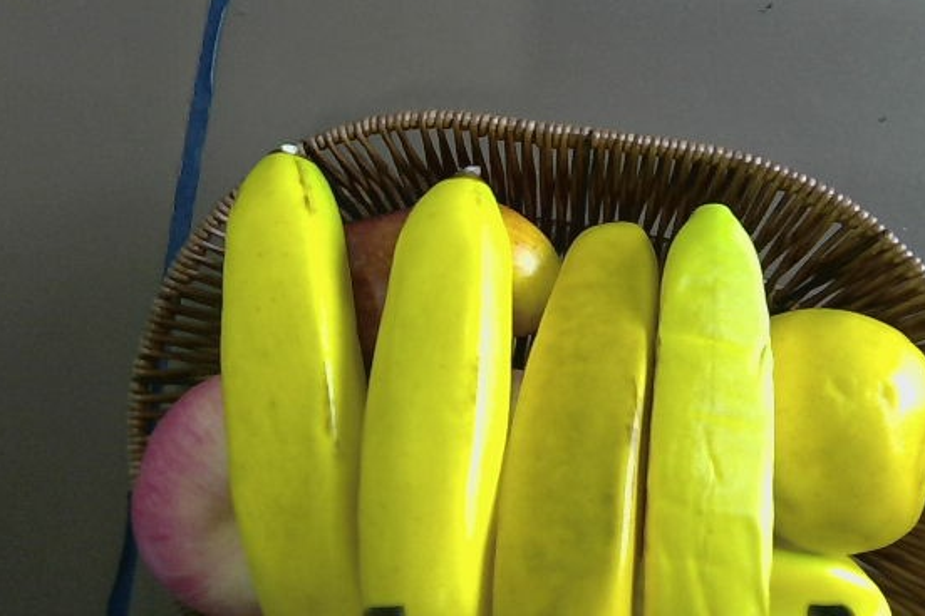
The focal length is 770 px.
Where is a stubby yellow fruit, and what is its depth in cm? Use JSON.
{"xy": [858, 397], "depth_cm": 23.0}
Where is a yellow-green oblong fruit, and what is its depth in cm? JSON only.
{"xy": [568, 514], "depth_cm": 20.8}
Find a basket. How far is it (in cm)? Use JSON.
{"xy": [568, 176], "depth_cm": 29.7}
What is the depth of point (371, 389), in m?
0.23
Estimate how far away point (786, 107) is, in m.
0.32
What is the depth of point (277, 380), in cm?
23.1
